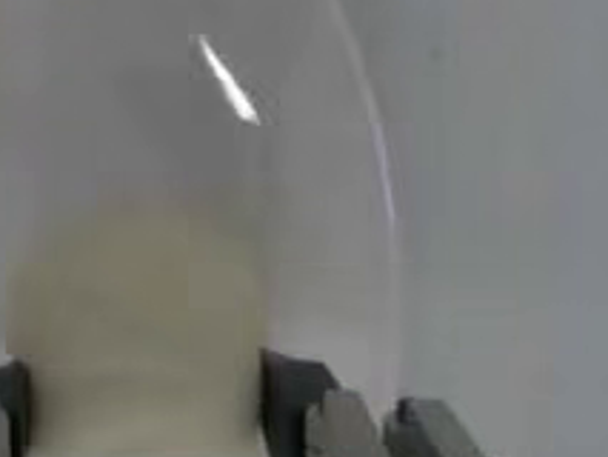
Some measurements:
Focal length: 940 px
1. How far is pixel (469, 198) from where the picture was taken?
30.7 cm
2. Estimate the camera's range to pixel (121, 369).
21.7 cm
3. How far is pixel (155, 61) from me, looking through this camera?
24.2 cm
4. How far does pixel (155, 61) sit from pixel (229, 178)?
3.7 cm
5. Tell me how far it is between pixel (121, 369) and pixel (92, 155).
5.8 cm
